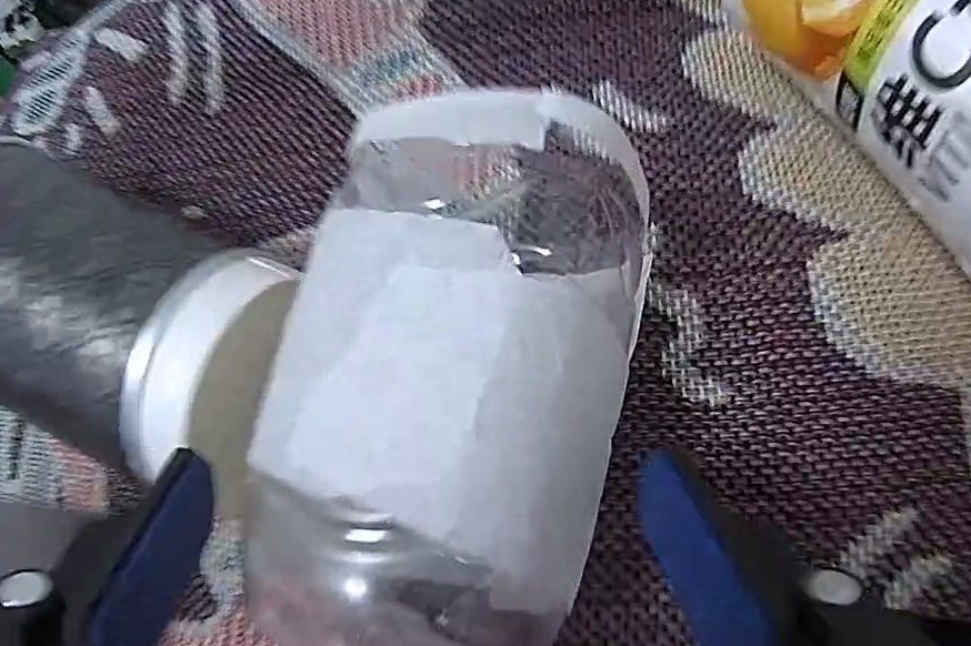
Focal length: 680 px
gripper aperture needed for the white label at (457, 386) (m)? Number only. 0.061
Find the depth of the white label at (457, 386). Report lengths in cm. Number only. 10.2
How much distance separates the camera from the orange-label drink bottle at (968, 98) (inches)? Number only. 3.8
